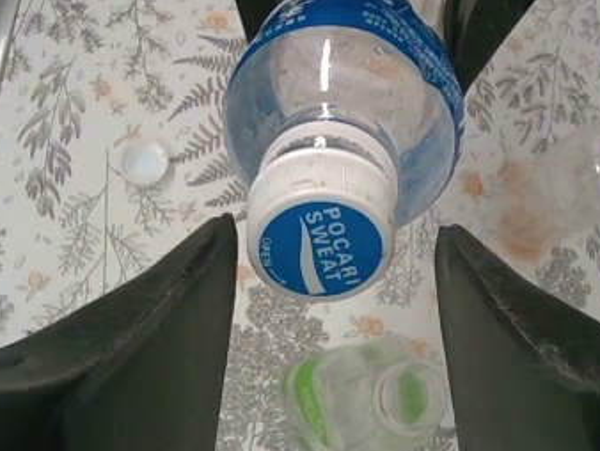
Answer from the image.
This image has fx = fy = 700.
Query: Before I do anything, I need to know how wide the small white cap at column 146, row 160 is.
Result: 30 mm.
